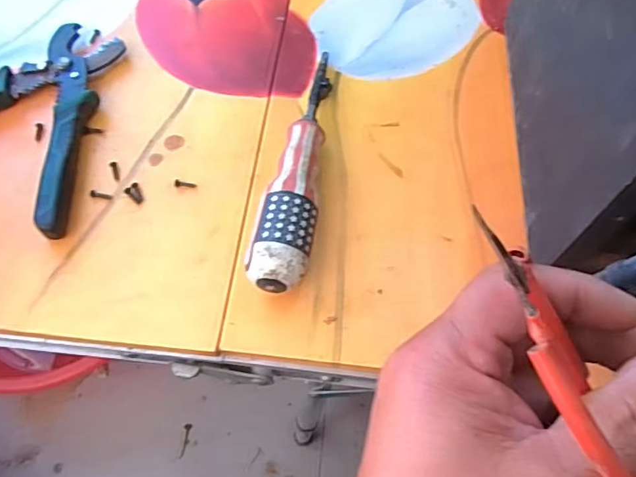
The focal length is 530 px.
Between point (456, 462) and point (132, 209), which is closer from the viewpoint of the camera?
point (456, 462)

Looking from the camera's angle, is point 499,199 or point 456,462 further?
point 499,199

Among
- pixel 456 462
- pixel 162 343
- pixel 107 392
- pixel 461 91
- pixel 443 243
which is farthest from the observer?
pixel 107 392

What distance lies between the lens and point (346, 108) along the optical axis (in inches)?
14.36

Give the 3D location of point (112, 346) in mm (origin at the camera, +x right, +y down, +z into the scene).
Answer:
(-113, 59, 294)

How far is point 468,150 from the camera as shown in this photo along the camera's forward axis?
351mm

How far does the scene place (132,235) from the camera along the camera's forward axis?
1.028ft

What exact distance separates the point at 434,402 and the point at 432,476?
19 mm

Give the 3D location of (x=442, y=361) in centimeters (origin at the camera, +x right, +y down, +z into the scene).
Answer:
(3.8, 3.7, 16.3)

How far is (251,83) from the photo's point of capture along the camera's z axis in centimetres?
37.1

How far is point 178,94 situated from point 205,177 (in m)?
0.076

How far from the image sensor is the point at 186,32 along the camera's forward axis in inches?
15.36

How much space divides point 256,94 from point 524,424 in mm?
279

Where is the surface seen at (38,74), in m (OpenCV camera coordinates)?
(-0.193, -0.114, 0.358)

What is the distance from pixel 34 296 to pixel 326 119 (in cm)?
21.0

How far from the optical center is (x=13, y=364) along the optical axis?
68.8 cm

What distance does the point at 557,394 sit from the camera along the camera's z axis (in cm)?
14.0

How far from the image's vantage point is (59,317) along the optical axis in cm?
29.3

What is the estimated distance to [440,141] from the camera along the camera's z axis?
35.4cm

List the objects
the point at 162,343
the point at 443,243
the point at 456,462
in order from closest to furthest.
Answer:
the point at 456,462 → the point at 162,343 → the point at 443,243

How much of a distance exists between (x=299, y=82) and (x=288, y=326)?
0.590 feet

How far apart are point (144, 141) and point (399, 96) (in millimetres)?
180
